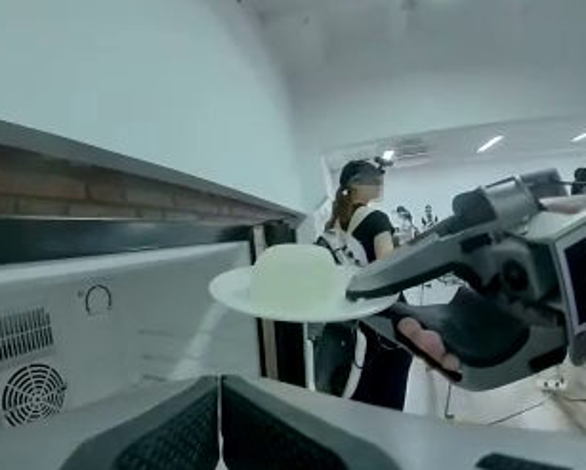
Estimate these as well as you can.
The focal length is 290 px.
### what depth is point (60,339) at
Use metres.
0.259 metres

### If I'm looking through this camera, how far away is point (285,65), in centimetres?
286.7 centimetres

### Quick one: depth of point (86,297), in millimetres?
308 millimetres

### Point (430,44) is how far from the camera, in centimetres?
278.3 centimetres

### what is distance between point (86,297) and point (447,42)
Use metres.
3.791 metres

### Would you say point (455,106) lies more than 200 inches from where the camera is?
nope

